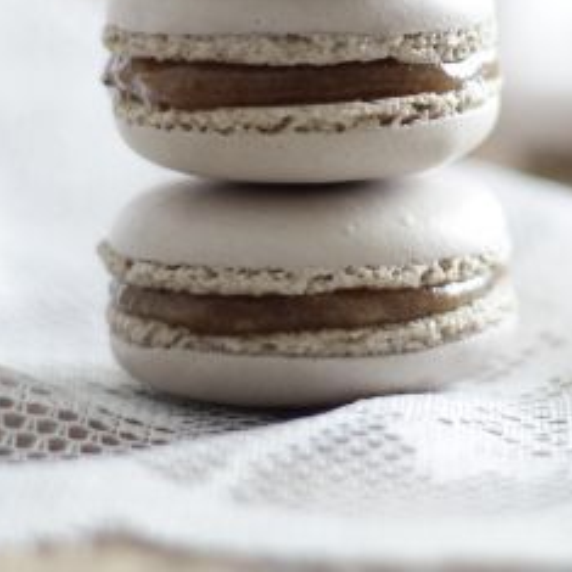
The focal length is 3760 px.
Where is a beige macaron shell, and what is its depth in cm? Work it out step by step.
Location: (312, 225)
Edges: (113, 230), (502, 220)
Apparent size = √((502 − 113)² + (230 − 220)²) = 389 px
Physical size ≈ 4.5 cm
Distance = focal length × physical size / apparent size = 3760 × 4.5 / 389 = 43.5 cm
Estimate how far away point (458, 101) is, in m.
0.437
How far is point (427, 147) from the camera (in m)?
0.435
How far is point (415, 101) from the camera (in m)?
0.433
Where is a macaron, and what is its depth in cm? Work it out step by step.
Location: (310, 288)
Edges: (110, 298), (505, 278)
Apparent size = √((505 − 110)² + (298 − 278)²) = 396 px
Physical size ≈ 4.6 cm
Distance = focal length × physical size / apparent size = 3760 × 4.6 / 396 = 43.7 cm
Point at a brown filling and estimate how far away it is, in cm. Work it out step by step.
Location: (281, 83)
Edges: (110, 83), (495, 74)
Apparent size = √((495 − 110)² + (83 − 74)²) = 385 px
Physical size ≈ 4.4 cm
Distance = focal length × physical size / apparent size = 3760 × 4.4 / 385 = 43.0 cm
